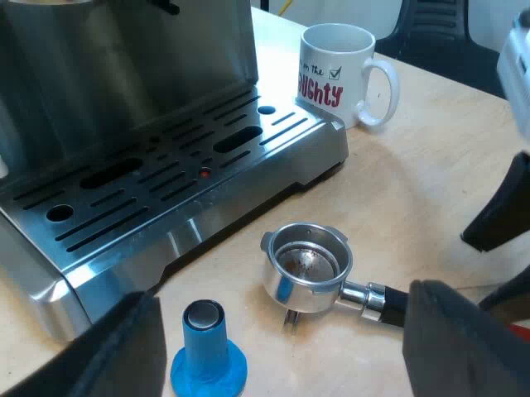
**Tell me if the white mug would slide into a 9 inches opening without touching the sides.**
yes

